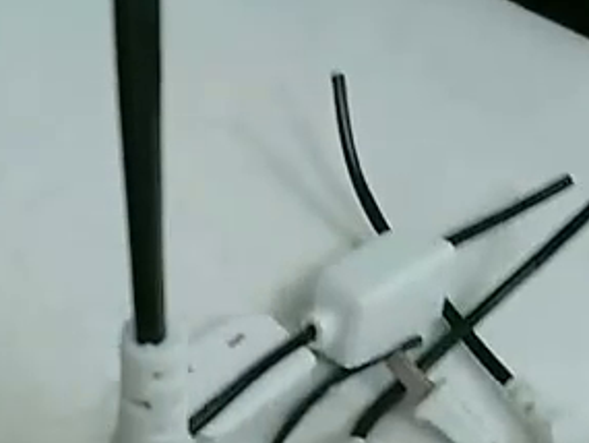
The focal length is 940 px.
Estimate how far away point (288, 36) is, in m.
0.412
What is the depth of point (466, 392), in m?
0.294
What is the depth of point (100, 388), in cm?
28.5
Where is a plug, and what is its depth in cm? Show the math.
Location: (381, 297)
Edges: (318, 328), (455, 254)
Span in the image = sqrt((455 - 318)^2 + (328 - 254)^2) = 156 px
Actual span: about 5.1 cm
Distance = focal length * actual span / span in the image = 940 * 5.1 / 156 = 30.7 cm
